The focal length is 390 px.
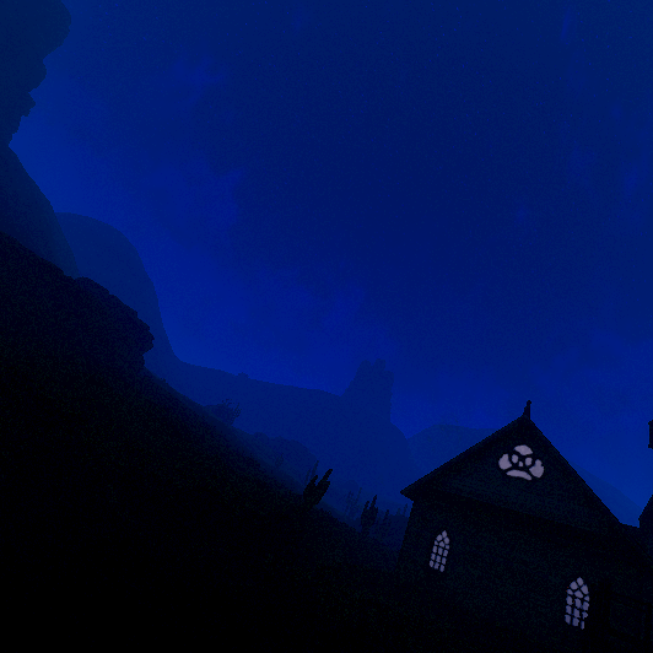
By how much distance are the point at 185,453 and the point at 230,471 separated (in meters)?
4.26

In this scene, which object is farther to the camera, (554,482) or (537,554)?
(554,482)

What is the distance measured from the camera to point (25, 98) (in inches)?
2417

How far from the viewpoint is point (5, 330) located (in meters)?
23.7

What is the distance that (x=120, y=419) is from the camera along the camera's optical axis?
18760mm

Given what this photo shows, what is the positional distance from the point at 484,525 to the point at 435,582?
3.61m

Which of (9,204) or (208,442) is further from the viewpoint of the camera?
(9,204)

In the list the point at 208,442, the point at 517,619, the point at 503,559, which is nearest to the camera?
the point at 517,619

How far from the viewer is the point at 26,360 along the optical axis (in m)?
18.3

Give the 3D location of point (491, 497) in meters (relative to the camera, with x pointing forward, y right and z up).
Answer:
(18.68, 8.28, -8.60)

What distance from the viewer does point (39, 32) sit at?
62410 millimetres

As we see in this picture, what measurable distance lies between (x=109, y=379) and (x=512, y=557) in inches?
1011

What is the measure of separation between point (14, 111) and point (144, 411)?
6073cm

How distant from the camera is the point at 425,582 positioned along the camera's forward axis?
1821 centimetres

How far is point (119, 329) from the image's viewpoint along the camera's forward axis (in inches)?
1519

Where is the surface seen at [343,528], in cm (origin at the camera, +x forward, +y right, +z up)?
(2810, 127, -1499)

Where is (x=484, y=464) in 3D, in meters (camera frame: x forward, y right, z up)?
(19.77, 8.32, -7.30)

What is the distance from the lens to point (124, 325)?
41441 mm

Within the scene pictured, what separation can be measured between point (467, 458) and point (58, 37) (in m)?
83.0

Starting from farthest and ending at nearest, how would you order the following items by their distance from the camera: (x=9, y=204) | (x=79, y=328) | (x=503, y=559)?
1. (x=9, y=204)
2. (x=79, y=328)
3. (x=503, y=559)

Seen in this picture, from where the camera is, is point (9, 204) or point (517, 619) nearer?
point (517, 619)

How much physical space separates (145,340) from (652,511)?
1742 inches

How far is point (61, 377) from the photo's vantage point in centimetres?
1997
